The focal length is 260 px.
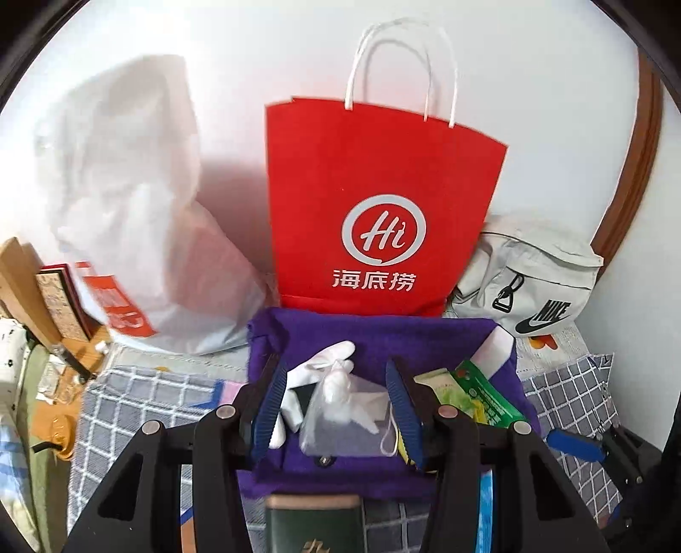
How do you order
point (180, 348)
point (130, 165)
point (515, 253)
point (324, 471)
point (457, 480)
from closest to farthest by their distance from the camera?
point (457, 480)
point (130, 165)
point (324, 471)
point (180, 348)
point (515, 253)

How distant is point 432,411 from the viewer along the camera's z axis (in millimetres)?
76

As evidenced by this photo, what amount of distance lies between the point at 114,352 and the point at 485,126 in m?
0.619

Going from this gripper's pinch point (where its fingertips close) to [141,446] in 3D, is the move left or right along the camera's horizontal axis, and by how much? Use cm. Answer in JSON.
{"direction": "left", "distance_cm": 5.9}

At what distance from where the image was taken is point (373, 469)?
0.226 meters

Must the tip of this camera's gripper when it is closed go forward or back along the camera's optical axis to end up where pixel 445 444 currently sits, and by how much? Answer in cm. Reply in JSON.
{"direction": "back", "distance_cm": 6.6}

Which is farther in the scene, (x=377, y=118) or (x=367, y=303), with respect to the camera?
(x=367, y=303)

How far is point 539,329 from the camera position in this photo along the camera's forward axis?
0.345 m

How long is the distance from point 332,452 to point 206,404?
0.153m

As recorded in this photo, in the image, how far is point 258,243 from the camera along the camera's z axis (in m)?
0.382

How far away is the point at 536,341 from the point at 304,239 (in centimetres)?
43.6

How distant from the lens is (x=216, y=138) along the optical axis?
267 mm

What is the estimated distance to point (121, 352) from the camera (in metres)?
0.273

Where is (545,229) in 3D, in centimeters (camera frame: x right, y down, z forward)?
(35.6, -11.1, 32.9)

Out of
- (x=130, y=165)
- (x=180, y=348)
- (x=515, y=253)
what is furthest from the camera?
(x=515, y=253)

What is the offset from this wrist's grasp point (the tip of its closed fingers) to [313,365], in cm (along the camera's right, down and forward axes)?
(-2.4, 3.8, 13.3)

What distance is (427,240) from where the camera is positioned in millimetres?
259

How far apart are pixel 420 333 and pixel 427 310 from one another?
0.107ft

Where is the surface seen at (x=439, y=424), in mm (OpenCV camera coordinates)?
(32, 41, 71)

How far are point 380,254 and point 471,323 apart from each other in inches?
7.21

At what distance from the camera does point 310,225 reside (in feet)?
0.808

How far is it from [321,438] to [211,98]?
406 mm

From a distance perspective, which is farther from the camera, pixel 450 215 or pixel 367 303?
pixel 367 303

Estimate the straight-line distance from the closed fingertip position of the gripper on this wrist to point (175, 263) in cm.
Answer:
15.4

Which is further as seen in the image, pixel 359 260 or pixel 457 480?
pixel 359 260

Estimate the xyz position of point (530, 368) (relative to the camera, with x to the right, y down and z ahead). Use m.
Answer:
(0.315, 0.119, 0.328)

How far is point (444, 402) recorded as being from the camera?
0.791 feet
